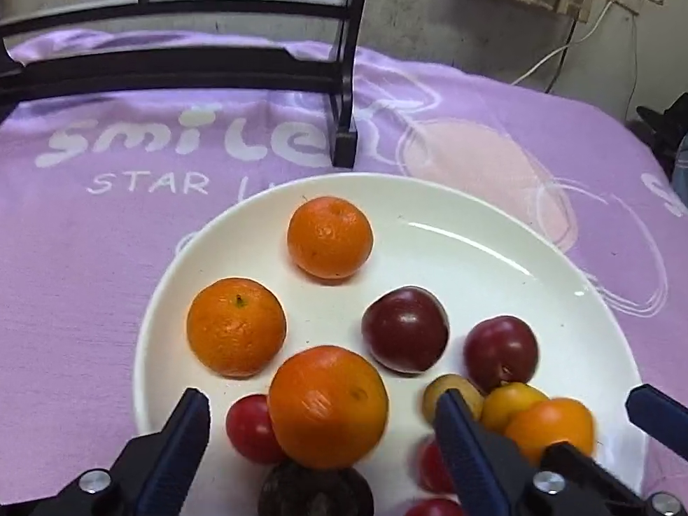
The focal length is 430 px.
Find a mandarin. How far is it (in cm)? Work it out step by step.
Position in the image: (328, 407)
Endpoints: (327, 346), (327, 469)
Apparent size = 469 − 346 = 123 px
Physical size ≈ 4.2 cm
Distance from the camera = focal length × physical size / apparent size = 430 × 4.2 / 123 = 14.7 cm
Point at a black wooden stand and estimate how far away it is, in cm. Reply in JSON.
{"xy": [160, 68], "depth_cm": 31.7}
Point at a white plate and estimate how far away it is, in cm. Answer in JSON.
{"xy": [468, 222], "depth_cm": 26.4}
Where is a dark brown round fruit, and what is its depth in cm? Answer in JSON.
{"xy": [316, 509], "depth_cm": 14.1}
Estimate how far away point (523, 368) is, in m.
0.183
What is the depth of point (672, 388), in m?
0.222
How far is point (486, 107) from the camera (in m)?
0.400
